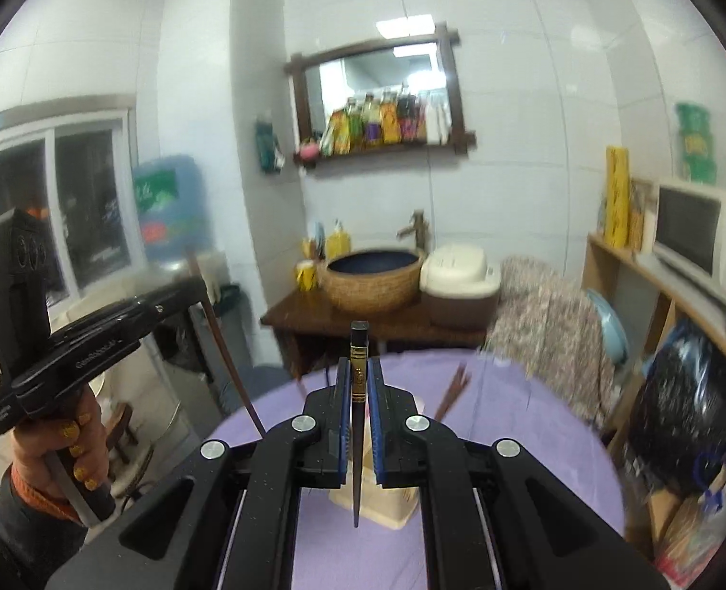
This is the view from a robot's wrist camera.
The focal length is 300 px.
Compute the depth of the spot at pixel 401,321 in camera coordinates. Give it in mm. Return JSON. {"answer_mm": 909}
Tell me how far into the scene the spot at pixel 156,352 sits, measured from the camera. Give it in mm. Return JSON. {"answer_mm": 1048}
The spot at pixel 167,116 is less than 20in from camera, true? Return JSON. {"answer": false}
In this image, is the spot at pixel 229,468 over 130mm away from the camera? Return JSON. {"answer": false}
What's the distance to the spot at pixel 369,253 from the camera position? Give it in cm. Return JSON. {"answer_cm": 119.4}
